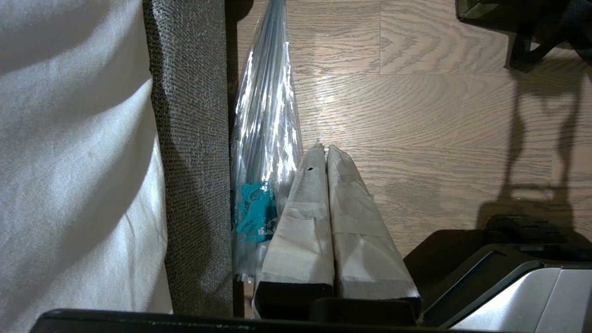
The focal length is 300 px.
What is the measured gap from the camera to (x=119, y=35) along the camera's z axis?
0.652 ft

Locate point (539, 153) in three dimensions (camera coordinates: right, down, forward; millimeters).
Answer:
(438, -35, 540)

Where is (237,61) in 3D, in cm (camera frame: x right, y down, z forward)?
(-10.8, -20.6, 55.8)

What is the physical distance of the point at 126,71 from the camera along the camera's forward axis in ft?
0.678

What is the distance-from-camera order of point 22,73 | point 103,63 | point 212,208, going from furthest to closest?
point 212,208
point 103,63
point 22,73

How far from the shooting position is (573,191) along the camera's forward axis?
54.1 centimetres

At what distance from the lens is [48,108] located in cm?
14.9

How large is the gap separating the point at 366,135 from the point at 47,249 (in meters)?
0.493

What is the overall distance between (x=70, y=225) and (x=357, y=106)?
0.482 meters

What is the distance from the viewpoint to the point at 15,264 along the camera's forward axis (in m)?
0.133

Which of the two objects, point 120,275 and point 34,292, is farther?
point 120,275

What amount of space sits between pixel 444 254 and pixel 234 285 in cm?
38.7

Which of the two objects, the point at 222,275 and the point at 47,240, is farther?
the point at 222,275

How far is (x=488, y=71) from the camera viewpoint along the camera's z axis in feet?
1.753

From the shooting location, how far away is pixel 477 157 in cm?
54.7

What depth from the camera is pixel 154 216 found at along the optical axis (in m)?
0.231

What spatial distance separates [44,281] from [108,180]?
6.3cm

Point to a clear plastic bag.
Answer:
(265, 129)
